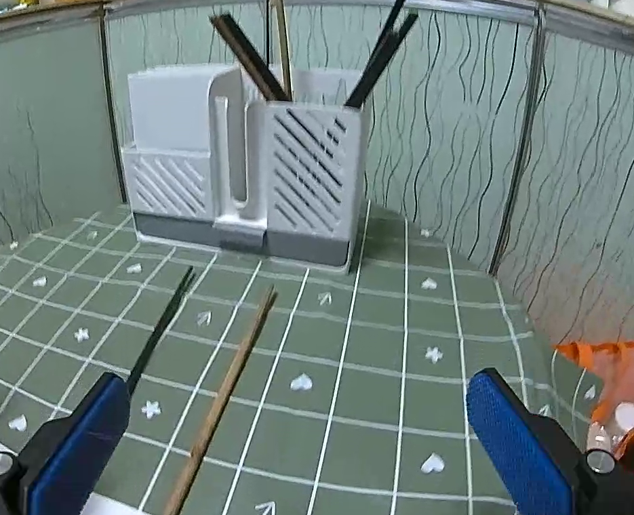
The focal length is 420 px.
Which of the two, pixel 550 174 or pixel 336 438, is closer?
pixel 336 438

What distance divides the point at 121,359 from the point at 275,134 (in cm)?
22.4

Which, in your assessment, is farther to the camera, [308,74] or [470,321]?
[308,74]

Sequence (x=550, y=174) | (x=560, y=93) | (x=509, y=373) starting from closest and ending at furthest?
(x=509, y=373), (x=560, y=93), (x=550, y=174)

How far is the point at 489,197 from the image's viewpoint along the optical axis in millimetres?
644

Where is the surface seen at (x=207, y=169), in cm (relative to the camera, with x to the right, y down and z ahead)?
(-10.1, -8.2, 37.2)

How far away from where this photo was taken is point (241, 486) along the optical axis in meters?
0.222

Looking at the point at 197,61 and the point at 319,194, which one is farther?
the point at 197,61

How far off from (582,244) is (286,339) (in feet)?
1.783

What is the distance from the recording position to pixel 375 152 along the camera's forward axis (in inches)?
27.28

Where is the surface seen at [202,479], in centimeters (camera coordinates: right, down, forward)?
(-6.9, 13.6, 22.3)

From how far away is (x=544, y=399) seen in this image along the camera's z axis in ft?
0.915

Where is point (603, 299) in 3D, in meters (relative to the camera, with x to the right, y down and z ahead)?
(0.514, 0.073, 0.616)

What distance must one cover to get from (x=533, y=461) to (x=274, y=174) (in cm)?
32.3

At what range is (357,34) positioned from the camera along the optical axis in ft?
1.971

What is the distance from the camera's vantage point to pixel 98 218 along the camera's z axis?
0.483 metres

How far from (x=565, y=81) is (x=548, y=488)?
608 mm

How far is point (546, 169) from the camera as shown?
0.566 m

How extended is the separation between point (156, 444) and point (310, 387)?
11.5 cm

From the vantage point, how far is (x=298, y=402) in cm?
27.7

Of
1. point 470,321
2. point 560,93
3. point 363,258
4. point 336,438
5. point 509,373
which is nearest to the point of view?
point 336,438

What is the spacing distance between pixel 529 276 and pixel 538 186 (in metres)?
0.165

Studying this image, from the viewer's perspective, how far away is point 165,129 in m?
0.382
